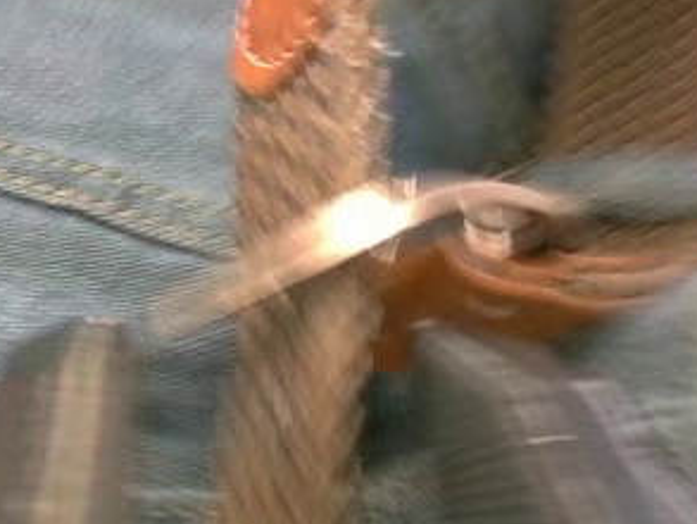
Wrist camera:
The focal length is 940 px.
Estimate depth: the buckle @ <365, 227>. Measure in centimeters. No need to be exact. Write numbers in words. nine centimetres
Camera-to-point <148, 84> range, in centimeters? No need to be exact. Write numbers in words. twenty centimetres
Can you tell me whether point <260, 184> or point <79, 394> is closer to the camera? point <79, 394>
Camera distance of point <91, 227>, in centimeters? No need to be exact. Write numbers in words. seventeen centimetres
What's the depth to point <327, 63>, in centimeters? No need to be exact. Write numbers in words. ten centimetres
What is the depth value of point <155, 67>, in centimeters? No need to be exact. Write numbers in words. twenty centimetres
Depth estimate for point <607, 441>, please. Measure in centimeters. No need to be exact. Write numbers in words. seven centimetres
